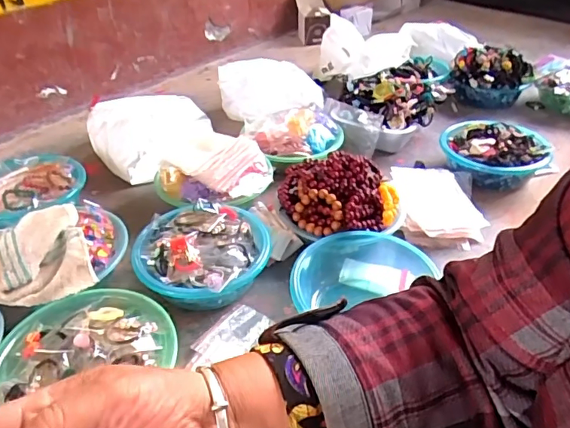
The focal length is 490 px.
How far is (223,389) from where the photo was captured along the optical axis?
10.65 inches

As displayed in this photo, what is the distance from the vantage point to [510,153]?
1.041 m

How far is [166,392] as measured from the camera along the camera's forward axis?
24.7 cm

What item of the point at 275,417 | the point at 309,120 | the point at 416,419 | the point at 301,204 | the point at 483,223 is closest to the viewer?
the point at 275,417

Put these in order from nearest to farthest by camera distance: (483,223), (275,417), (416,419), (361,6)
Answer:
(275,417)
(416,419)
(483,223)
(361,6)

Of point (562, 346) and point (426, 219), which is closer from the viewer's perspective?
point (562, 346)

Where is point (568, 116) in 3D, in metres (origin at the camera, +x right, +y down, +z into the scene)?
(0.804, -0.277, 1.411)

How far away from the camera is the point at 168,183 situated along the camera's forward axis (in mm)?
951

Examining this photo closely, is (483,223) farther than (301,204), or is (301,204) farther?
(483,223)

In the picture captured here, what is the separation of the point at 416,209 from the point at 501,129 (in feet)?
1.205

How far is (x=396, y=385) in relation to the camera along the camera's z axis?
0.302 m

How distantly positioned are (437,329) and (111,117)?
3.240ft

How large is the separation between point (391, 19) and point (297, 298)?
1.780 m

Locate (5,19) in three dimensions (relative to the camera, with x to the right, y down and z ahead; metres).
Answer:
(-0.699, -0.485, 1.196)

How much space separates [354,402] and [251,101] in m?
1.034

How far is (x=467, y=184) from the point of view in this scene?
1044 mm

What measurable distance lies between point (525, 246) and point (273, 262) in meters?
0.604

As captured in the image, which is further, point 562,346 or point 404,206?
point 404,206

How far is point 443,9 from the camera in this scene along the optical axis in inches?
89.21

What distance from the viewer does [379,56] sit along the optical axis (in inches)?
57.33

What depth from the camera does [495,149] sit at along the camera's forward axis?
3.456ft

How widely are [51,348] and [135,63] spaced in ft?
3.745

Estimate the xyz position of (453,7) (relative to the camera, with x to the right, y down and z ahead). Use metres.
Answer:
(0.765, -0.935, 2.237)
